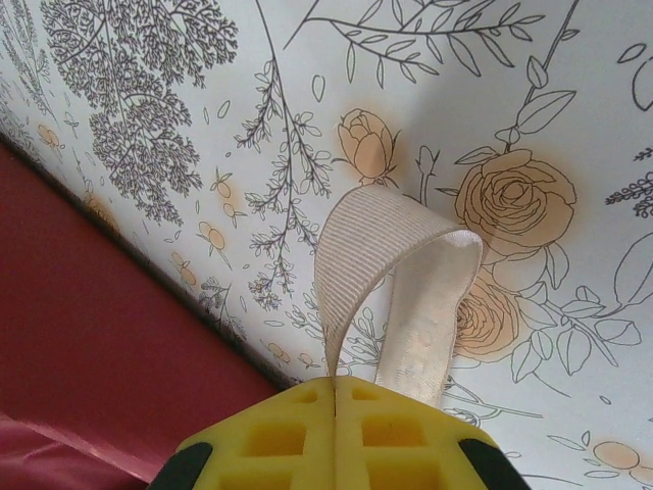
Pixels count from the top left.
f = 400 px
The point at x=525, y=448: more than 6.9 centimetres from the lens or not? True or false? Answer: True.
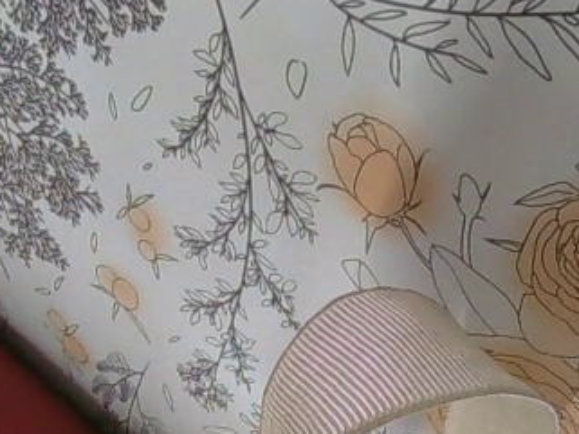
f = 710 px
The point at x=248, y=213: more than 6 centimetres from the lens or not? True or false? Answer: True.
